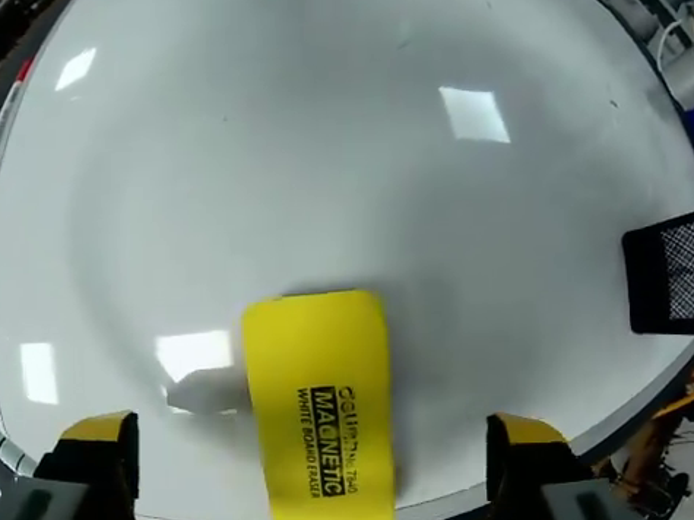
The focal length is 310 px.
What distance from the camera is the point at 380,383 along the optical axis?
3.87 inches

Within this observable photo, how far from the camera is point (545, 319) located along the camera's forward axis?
0.136m

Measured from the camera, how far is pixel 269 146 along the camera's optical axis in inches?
5.41

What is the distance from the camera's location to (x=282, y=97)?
0.143m

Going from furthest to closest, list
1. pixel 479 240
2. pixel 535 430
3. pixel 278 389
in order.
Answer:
pixel 479 240, pixel 278 389, pixel 535 430

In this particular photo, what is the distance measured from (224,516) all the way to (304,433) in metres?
0.082

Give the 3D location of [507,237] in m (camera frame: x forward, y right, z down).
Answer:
(0.141, 0.081, -0.013)

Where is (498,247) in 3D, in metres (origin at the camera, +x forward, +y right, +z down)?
(0.139, 0.075, -0.007)

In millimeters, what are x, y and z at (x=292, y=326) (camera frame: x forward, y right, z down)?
(100, -18, 22)

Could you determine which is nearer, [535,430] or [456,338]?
[535,430]

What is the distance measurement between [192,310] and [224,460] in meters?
0.072

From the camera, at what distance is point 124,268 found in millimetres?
121

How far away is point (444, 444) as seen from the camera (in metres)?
0.121

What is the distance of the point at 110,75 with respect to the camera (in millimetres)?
140

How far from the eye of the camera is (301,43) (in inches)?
5.98

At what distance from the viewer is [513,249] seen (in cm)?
14.0

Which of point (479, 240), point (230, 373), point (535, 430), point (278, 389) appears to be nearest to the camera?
point (535, 430)

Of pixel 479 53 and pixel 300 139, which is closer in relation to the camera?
pixel 300 139

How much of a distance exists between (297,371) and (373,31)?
19.8 centimetres

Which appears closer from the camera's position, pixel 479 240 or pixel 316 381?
pixel 316 381

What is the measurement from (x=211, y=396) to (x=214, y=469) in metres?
0.039

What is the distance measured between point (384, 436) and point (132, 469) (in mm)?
84
